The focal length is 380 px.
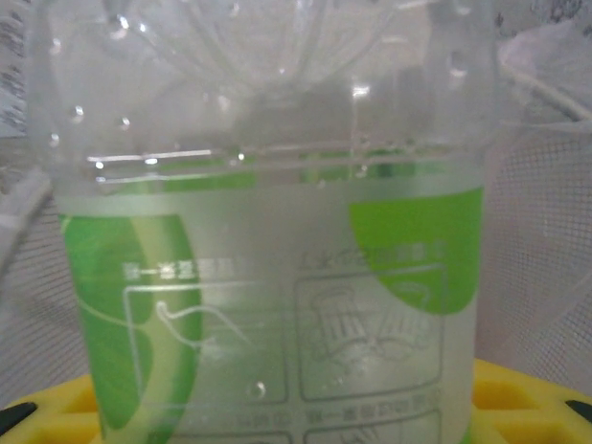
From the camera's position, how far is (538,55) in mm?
156

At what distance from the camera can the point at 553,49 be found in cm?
15.5

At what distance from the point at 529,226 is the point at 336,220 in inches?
6.99

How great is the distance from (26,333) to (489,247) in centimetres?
23.2

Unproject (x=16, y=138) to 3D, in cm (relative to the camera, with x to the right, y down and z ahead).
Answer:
(-44.1, -13.3, 58.5)

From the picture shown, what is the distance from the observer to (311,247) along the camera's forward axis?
0.154ft

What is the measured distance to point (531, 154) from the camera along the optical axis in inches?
6.68

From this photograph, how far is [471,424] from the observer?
56 millimetres

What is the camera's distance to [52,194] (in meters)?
0.16

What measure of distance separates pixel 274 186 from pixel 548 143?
0.539 ft

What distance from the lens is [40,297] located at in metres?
0.15

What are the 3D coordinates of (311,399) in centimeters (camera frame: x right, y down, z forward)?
(0.2, 2.3, 4.9)

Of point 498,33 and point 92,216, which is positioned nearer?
point 92,216

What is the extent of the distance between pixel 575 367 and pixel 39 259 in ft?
0.78

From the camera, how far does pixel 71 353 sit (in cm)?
15.5

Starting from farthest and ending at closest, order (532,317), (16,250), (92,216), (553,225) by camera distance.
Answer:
(532,317)
(553,225)
(16,250)
(92,216)

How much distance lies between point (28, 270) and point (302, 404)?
0.15 meters

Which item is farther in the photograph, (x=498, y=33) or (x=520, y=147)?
(x=498, y=33)

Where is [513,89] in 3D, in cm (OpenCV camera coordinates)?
(9.5, -5.8, 16.2)

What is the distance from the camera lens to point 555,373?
6.95 inches

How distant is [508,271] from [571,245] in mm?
47

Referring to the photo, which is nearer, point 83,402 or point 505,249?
point 83,402

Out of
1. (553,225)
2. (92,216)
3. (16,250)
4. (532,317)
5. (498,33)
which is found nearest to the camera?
(92,216)
